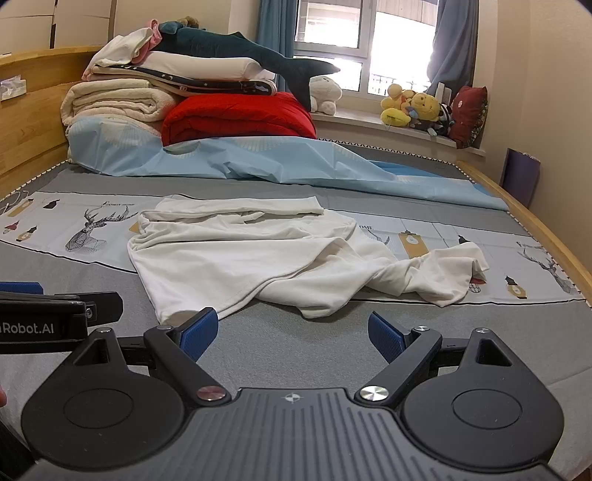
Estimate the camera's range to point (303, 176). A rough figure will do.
That's 83 centimetres.
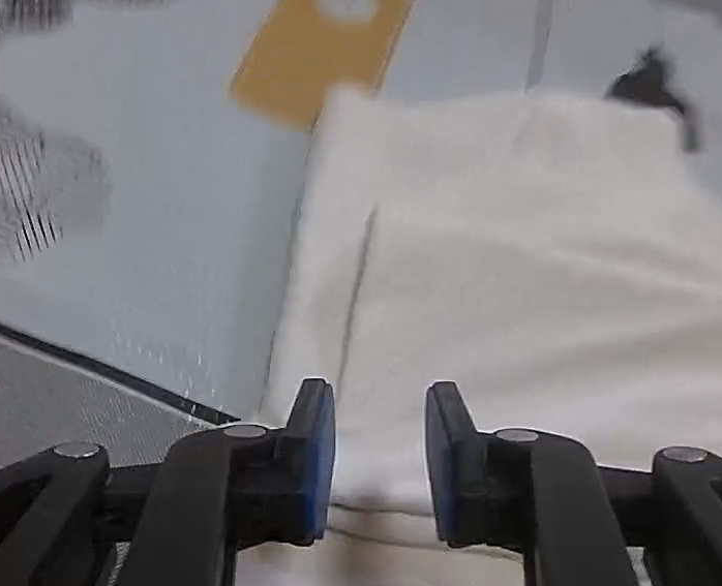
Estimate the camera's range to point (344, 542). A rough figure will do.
That's 25 centimetres.
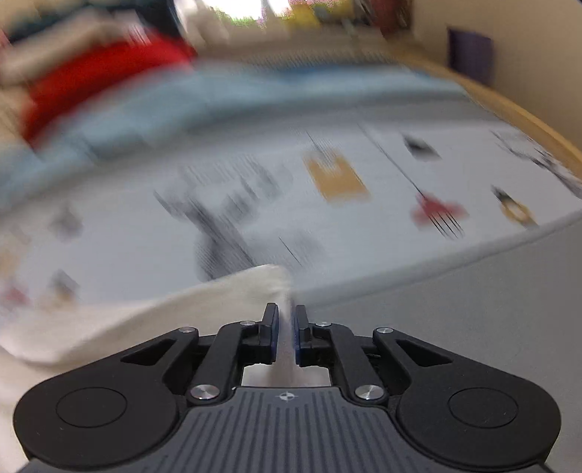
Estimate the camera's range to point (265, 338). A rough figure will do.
That's 9 centimetres.
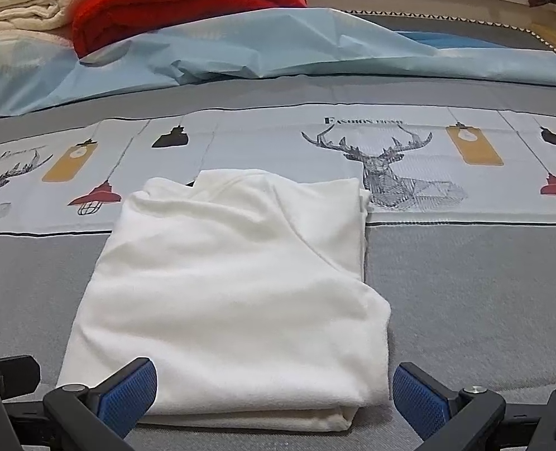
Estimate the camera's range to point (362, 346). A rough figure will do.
That's 27 centimetres.
